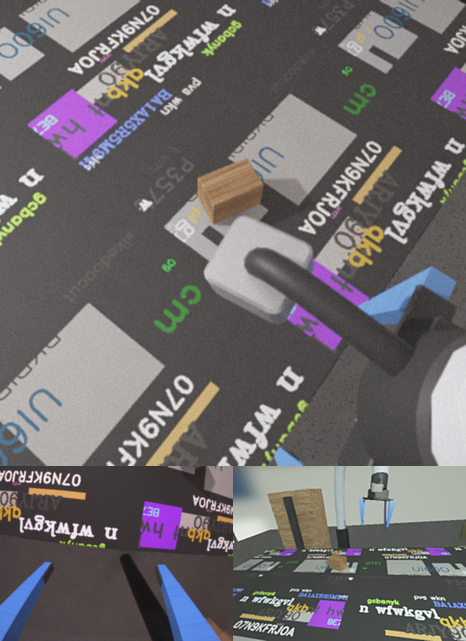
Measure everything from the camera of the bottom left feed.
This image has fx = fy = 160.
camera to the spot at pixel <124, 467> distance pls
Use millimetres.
Approximately 207mm
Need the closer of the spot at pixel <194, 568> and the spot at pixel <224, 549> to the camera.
The spot at pixel <224, 549>
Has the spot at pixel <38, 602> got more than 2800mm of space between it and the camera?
No
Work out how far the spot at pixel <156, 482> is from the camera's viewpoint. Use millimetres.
Approximately 219mm
